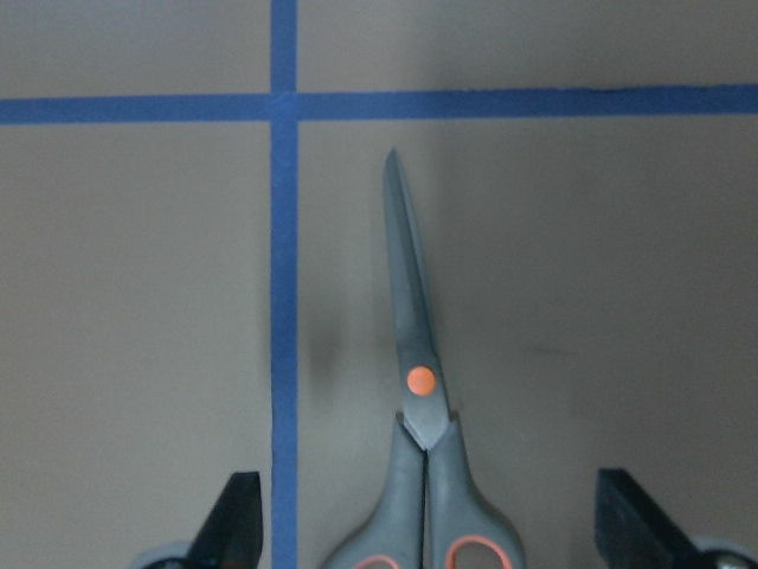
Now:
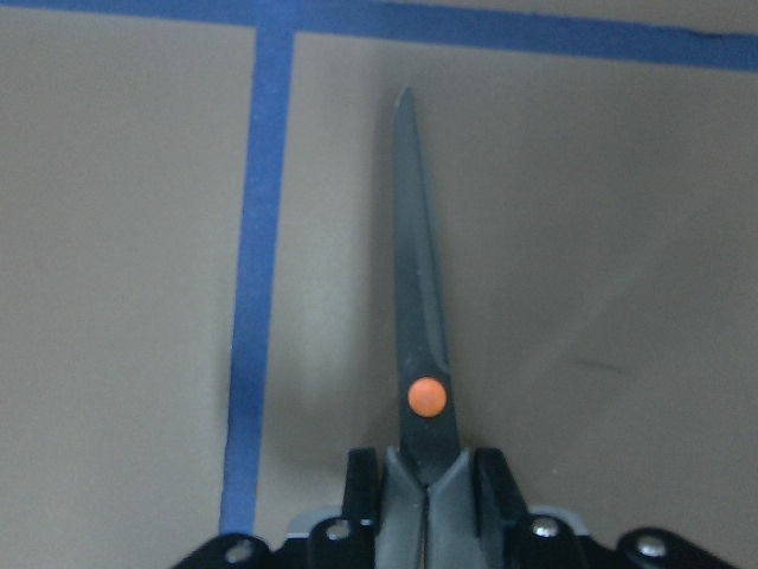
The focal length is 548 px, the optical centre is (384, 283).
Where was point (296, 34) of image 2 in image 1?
[299, 123]
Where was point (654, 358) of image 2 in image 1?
[591, 338]
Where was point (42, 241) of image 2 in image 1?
[128, 289]
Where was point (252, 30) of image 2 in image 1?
[267, 123]
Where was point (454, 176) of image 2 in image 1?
[424, 214]
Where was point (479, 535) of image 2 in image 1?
[467, 483]
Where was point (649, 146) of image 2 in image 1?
[569, 178]
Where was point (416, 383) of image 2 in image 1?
[412, 370]
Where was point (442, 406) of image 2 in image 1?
[433, 386]
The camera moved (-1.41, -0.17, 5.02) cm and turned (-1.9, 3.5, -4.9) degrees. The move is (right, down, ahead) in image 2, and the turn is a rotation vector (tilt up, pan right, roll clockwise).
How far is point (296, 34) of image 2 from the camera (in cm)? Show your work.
Match in image 1: (299, 123)
Lens distortion: small
With the camera's turn undone = (299, 123) rotated by (1.9, -3.5, 4.9) degrees = (278, 93)
Parallax in y = 93 − 34 = 59 px
Pixels from centre = 93 − 283 = -190 px
Depth = (focal length × move down − pixels from centre × move ahead) / parallax = (548 × (-0.17) − (-190) × 5.02) / 59 = (-93.16 − (-953.8)) / 59 = 860.64 / 59 = 14.6 cm
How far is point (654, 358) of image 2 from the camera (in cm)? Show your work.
Match in image 1: (591, 338)
Lens distortion: small
With the camera's turn undone = (591, 338) rotated by (1.9, -3.5, 4.9) degrees = (548, 334)
Parallax in x = 548 − 654 = -106 px
Pixels from centre = 548 − 384 = 164 px
Depth = (focal length × move right − pixels from centre × move ahead) / parallax = (548 × (-1.41) − 164 × 5.02) / (-106) = (-772.68 − 823.28) / (-106) = -1595.96 / (-106) = 15.1 cm
